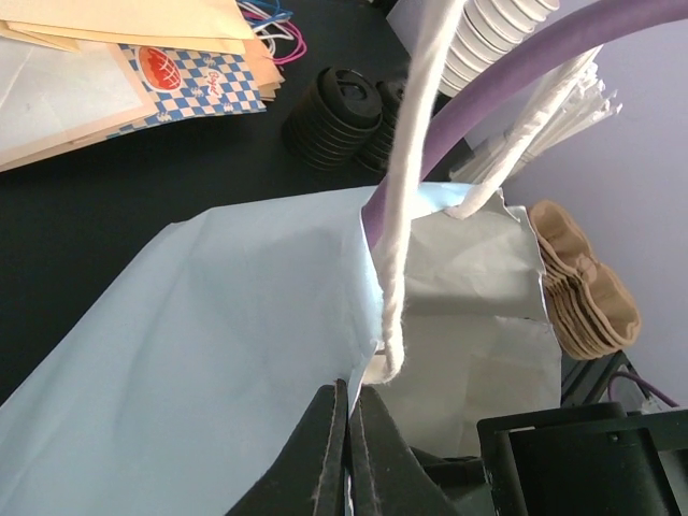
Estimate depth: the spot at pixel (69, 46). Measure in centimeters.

34.6cm

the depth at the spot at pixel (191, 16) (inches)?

16.0in

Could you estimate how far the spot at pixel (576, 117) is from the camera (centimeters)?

49.5cm

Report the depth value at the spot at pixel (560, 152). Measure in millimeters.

691mm

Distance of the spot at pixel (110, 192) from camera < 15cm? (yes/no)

No

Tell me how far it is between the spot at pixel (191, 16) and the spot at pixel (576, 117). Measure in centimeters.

43.9cm

